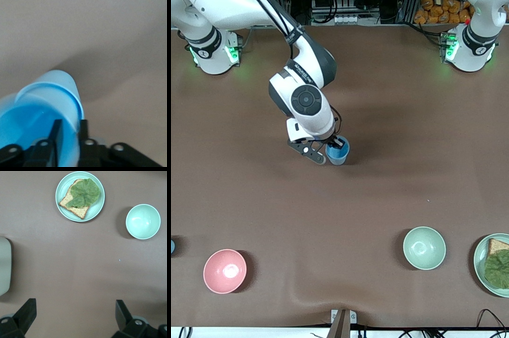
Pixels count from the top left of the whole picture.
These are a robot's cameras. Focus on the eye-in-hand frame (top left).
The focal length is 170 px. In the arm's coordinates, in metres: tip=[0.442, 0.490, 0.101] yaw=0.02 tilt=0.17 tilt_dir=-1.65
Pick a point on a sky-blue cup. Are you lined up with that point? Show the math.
Sky-blue cup: pixel (34, 124)
Spot straight below the gripper: (71, 128)
Gap right in the image ~ -0.039 m
Gap up in the image ~ -0.006 m (measured parallel to the ground, though from here the point appears above the landing spot)
Image right, in the arm's axes = (cos(yaw), sin(yaw)) = (cos(0.02), sin(0.02)) = (1.000, 0.020)
Image up, in the arm's axes = (-sin(yaw), cos(yaw)) = (-0.020, 1.000)
Move = gap right * image right + gap up * image up = -0.039 * (1.000, 0.020) + (-0.006) * (-0.020, 1.000) = (-0.039, -0.007) m
Target = tip + move = (0.442, 0.490) + (-0.039, -0.007) = (0.403, 0.483) m
Distance to move = sqrt((-0.039)**2 + (-0.007)**2) = 0.040 m
Lined up (within 0.02 m)? 0.040 >= 0.02, so no
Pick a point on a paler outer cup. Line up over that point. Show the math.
Paler outer cup: pixel (61, 86)
Spot straight below the gripper: (71, 128)
Gap right in the image ~ -0.011 m
Gap up in the image ~ 0.032 m
Image right, in the arm's axes = (cos(yaw), sin(yaw)) = (cos(0.02), sin(0.02)) = (1.000, 0.020)
Image up, in the arm's axes = (-sin(yaw), cos(yaw)) = (-0.020, 1.000)
Move = gap right * image right + gap up * image up = -0.011 * (1.000, 0.020) + 0.032 * (-0.020, 1.000) = (-0.012, 0.032) m
Target = tip + move = (0.442, 0.490) + (-0.012, 0.032) = (0.430, 0.522) m
Distance to move = sqrt((-0.012)**2 + 0.032**2) = 0.034 m
Already lined up (within 0.02 m)? 0.034 >= 0.02, so no
